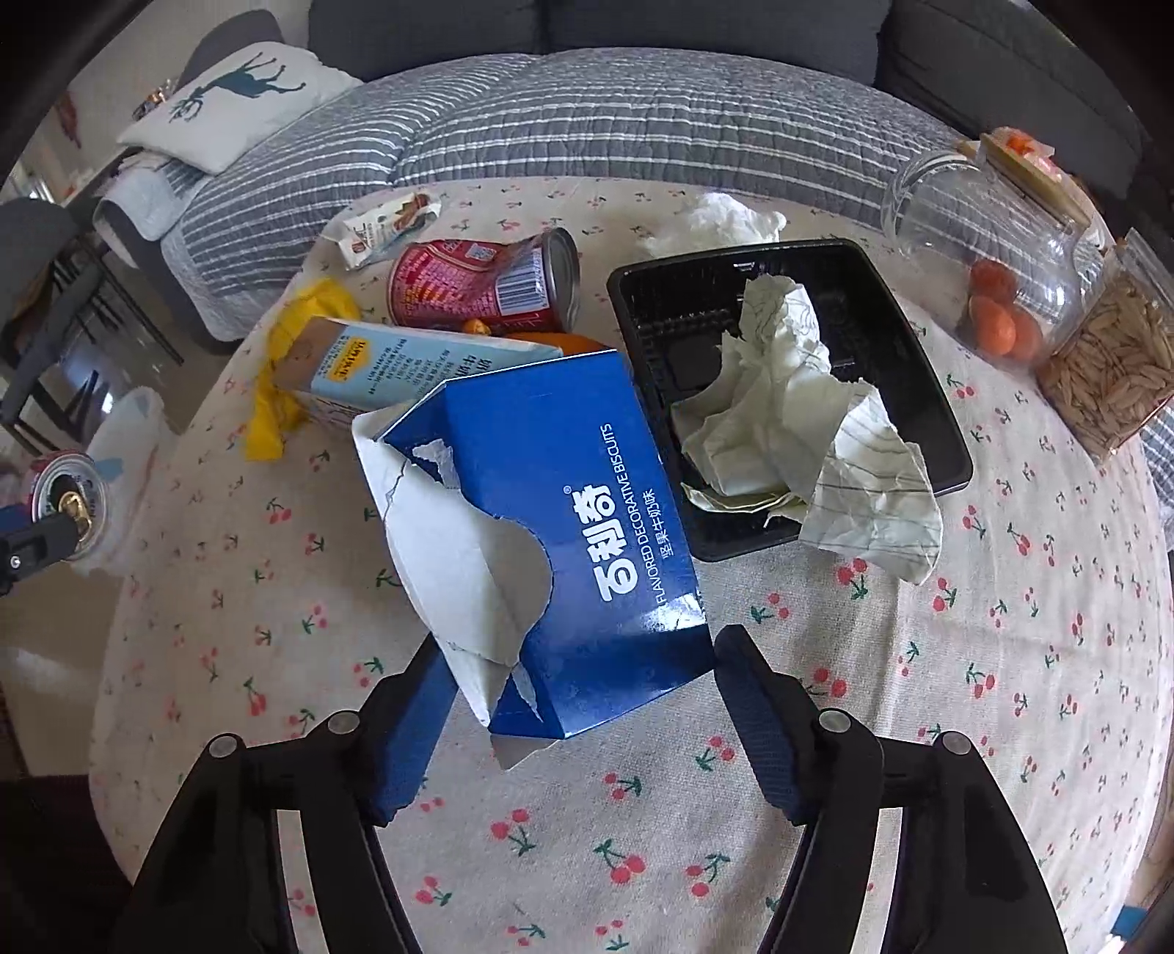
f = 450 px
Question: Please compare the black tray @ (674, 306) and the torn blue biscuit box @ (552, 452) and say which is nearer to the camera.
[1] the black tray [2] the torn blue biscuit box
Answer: 2

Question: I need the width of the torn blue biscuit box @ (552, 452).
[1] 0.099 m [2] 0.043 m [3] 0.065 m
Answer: 3

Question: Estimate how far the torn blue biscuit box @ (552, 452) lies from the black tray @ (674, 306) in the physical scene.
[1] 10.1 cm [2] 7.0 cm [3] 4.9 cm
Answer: 1

